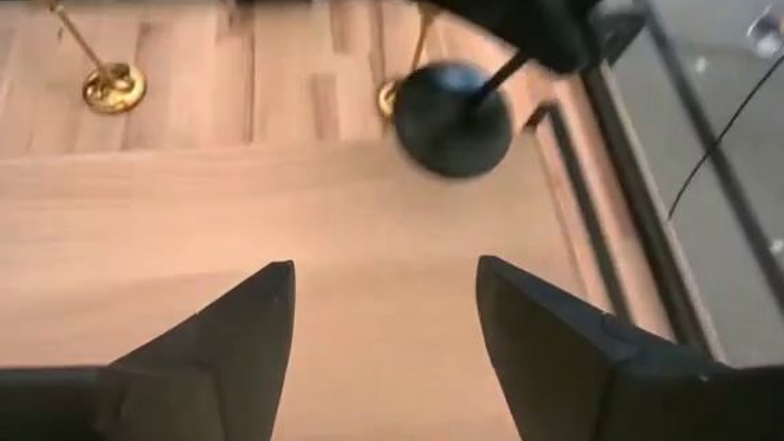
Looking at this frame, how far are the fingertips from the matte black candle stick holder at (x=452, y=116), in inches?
about 6.3 inches
